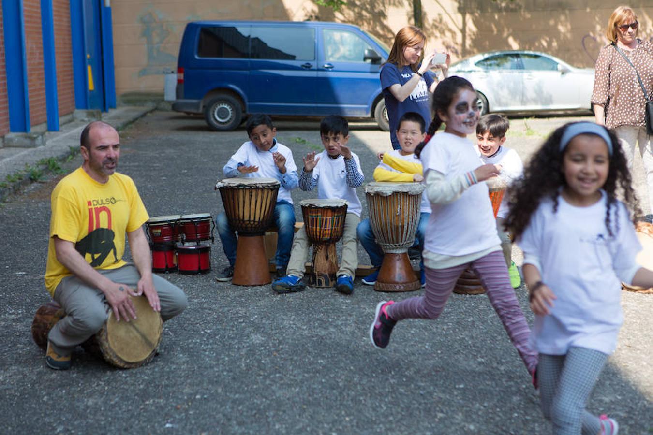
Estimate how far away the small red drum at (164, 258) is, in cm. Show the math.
Edge pixels: (164, 243), (164, 272)
True size ≈ 21.1 cm
Size in pixels = 272 − 243 = 29 px
Focal length ≈ 790 px
Distance = focal length × true size ÷ size in pixels = 790 × 21.1 ÷ 29 = 574.8 cm
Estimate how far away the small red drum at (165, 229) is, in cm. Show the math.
Edge pixels: (145, 229), (178, 229)
True size ≈ 24.1 cm
Size in pixels = 178 − 145 = 33 px
Distance = focal length × true size ÷ size in pixels = 790 × 24.1 ÷ 33 = 576.9 cm
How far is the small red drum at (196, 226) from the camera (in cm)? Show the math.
Edge pixels: (178, 226), (214, 226)
True size ≈ 26.8 cm
Size in pixels = 214 − 178 = 36 px
Distance = focal length × true size ÷ size in pixels = 790 × 26.8 ÷ 36 = 588.1 cm
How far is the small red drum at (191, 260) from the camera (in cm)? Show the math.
Edge pixels: (176, 259), (210, 259)
True size ≈ 24.4 cm
Size in pixels = 210 − 176 = 34 px
Distance = focal length × true size ÷ size in pixels = 790 × 24.4 ÷ 34 = 566.9 cm
